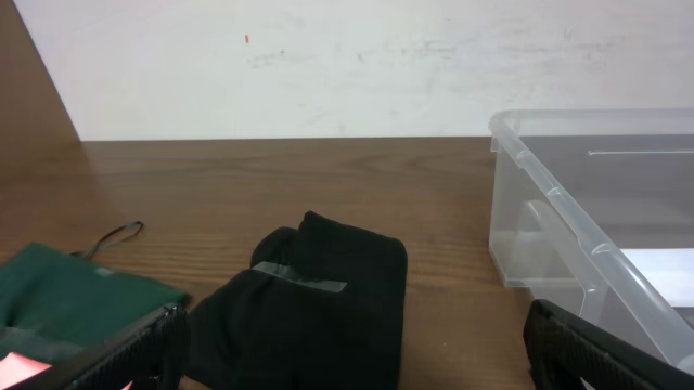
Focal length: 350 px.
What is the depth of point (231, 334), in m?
0.231
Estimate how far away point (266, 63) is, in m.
0.570
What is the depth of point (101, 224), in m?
0.424
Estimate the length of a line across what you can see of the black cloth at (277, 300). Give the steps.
True size ≈ 14.5 cm
Endpoints: (205, 300), (402, 302)
Size in the image = √((402 - 205)² + (302 - 300)²) = 197 px
